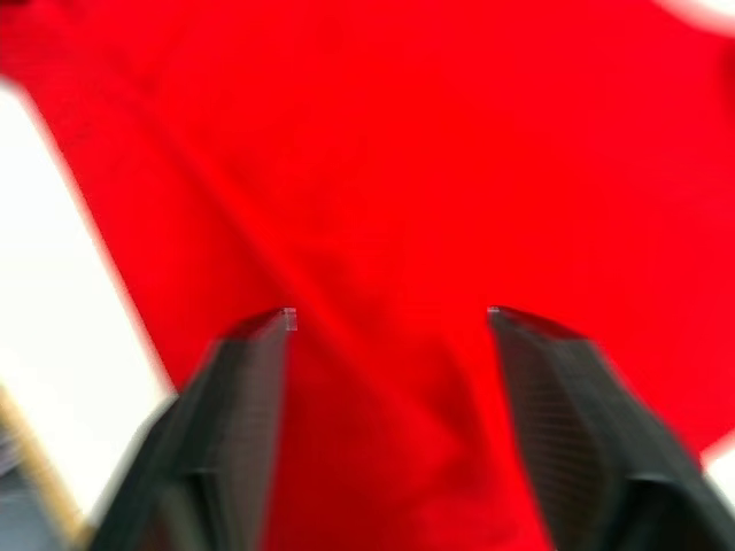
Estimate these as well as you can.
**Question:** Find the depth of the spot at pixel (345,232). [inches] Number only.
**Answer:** 5.5

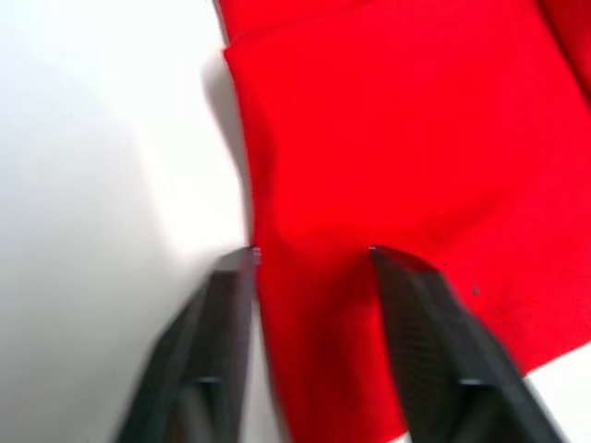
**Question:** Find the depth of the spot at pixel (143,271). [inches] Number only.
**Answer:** 4.1

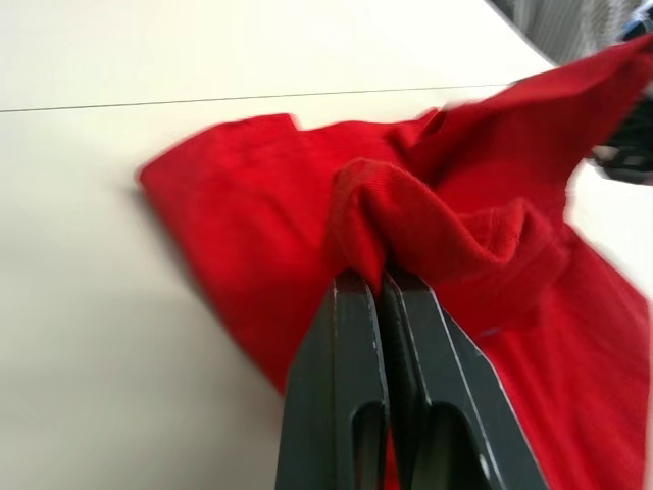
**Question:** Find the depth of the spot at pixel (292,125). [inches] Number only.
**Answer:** 7.7

